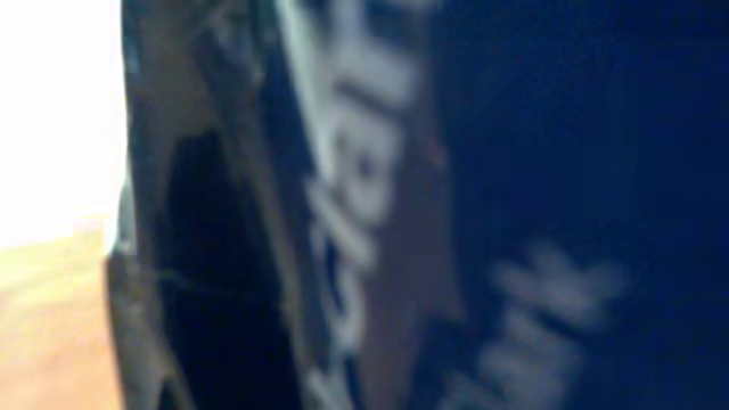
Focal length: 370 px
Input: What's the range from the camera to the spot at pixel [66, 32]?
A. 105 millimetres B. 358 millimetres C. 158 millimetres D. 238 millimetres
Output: B
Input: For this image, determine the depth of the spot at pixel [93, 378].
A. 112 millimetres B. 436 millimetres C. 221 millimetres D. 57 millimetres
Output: B
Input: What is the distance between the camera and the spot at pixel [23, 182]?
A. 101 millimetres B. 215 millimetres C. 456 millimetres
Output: C
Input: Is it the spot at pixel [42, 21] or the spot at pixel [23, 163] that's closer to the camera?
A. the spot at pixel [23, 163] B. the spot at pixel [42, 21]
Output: B
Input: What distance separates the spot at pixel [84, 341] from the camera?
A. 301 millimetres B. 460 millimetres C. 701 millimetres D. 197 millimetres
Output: B
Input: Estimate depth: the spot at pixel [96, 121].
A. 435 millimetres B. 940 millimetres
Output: A
